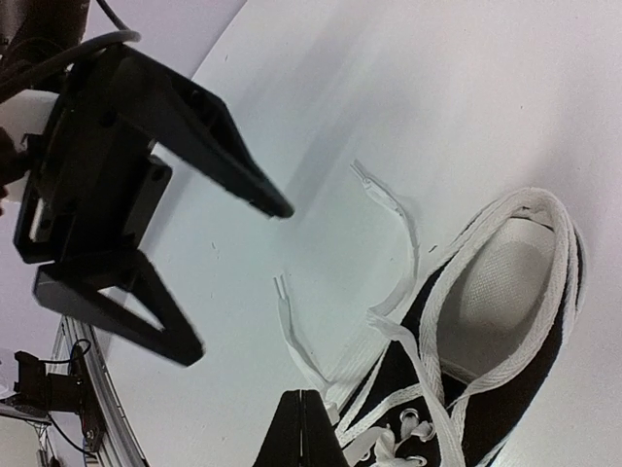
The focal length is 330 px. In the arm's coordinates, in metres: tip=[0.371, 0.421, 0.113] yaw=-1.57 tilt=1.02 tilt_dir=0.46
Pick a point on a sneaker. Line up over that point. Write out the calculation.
Sneaker: pixel (465, 364)
Spot straight below the gripper: (380, 390)
Offset right in the picture ~ 0.035 m
Offset up in the picture ~ 0.008 m
Picture right, in the arm's axes = (cos(yaw), sin(yaw)) = (cos(-1.57), sin(-1.57)) = (0.001, -1.000)
Picture up, in the arm's axes = (-sin(yaw), cos(yaw)) = (1.000, 0.001)
Move = offset right * picture right + offset up * picture up = 0.035 * (0.001, -1.000) + 0.008 * (1.000, 0.001) = (0.008, -0.035) m
Goal = tip + move = (0.371, 0.421) + (0.008, -0.035) = (0.379, 0.386) m
Length of the move = sqrt(0.008**2 + (-0.035)**2) = 0.036 m
Lined up already (within 0.02 m)? 0.036 >= 0.02, so no
